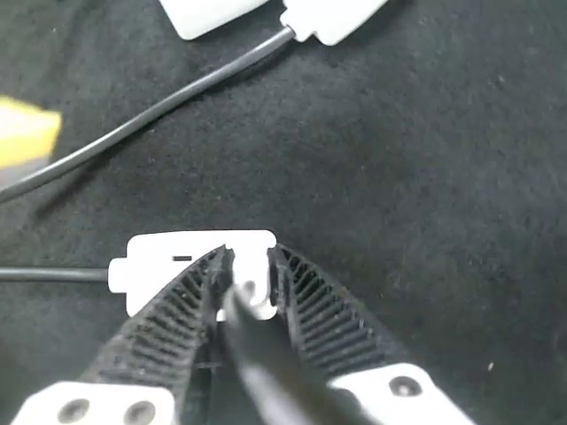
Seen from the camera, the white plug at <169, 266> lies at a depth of 0.134m.
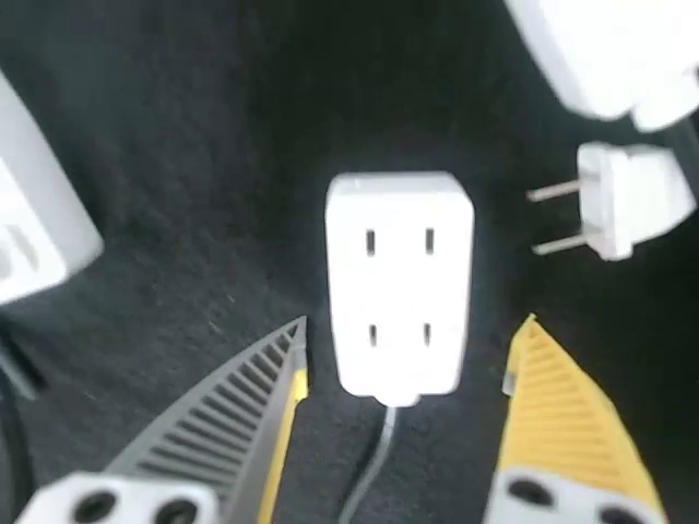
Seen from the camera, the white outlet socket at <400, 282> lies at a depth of 0.105m.
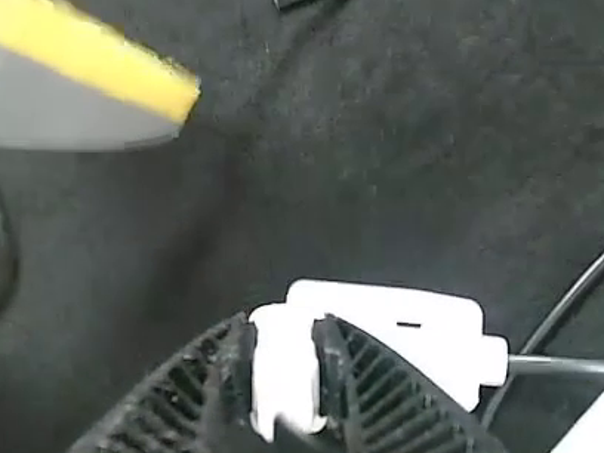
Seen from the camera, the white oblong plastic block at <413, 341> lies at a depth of 0.158m.
